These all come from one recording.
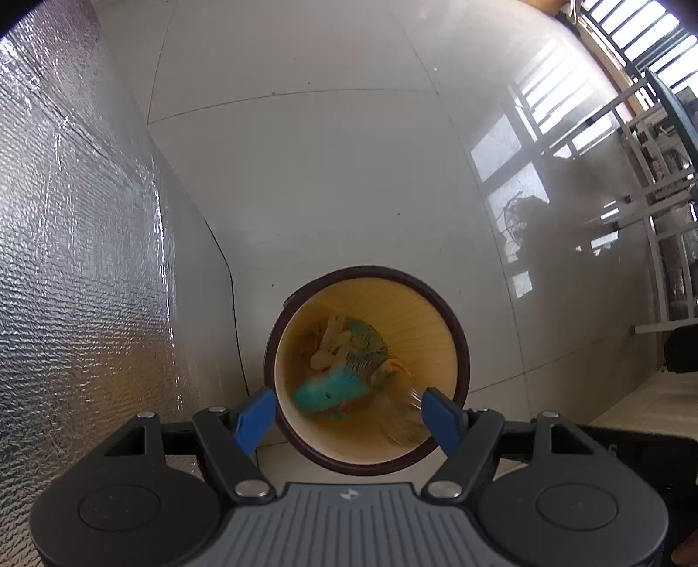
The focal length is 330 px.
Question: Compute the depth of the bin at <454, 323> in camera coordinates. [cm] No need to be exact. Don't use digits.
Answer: Thirty-eight centimetres

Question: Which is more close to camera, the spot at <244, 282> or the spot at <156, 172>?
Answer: The spot at <156, 172>

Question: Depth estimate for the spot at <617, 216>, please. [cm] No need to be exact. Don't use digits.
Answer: Eighty-two centimetres

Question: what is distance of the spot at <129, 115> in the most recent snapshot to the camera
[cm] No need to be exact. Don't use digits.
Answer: Nineteen centimetres

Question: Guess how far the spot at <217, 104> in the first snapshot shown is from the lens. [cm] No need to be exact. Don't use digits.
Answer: Sixty-one centimetres

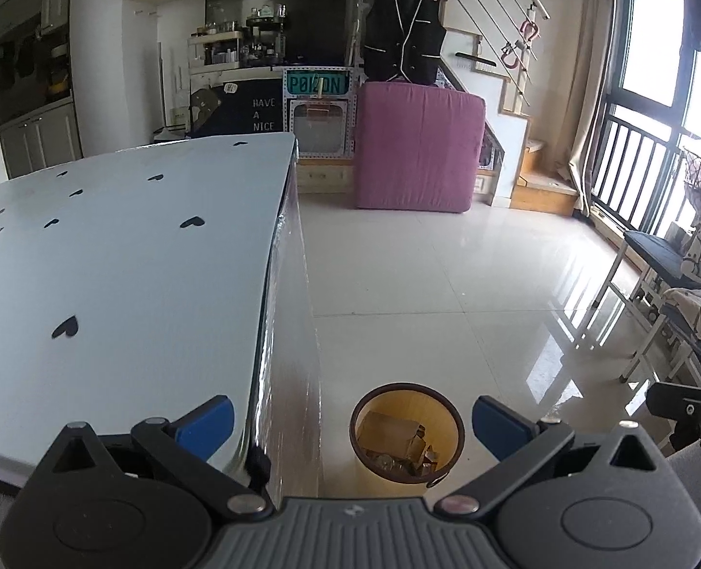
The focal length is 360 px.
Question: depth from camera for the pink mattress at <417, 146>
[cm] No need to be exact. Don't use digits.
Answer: One hundred eighty-eight centimetres

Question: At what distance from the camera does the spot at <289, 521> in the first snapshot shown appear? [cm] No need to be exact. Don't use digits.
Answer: Six centimetres

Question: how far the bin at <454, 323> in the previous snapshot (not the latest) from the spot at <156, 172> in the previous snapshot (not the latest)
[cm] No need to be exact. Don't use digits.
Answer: Thirty-six centimetres

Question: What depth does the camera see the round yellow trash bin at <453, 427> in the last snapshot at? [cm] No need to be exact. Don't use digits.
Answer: Seventy-one centimetres

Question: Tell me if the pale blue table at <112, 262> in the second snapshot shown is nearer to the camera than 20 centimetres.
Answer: No

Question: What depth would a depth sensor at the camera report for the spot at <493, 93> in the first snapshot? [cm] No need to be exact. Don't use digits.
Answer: Seventy-seven centimetres

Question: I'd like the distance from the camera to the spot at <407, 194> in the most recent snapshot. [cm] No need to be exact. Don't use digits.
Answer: Two hundred four centimetres

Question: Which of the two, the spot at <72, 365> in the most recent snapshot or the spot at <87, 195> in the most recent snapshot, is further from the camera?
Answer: The spot at <87, 195> in the most recent snapshot

